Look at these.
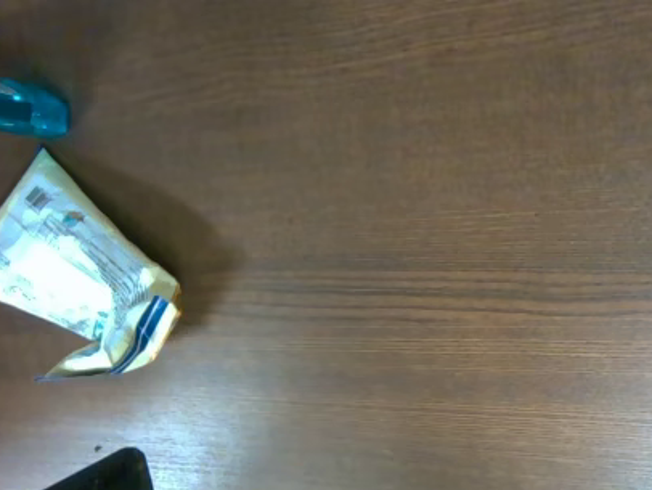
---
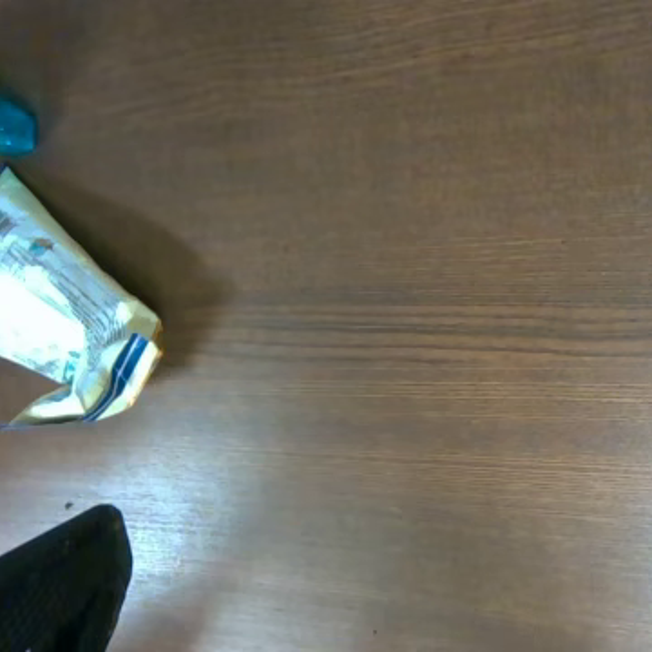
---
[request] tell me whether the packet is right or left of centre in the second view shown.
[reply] left
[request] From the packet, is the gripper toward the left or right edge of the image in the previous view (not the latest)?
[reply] right
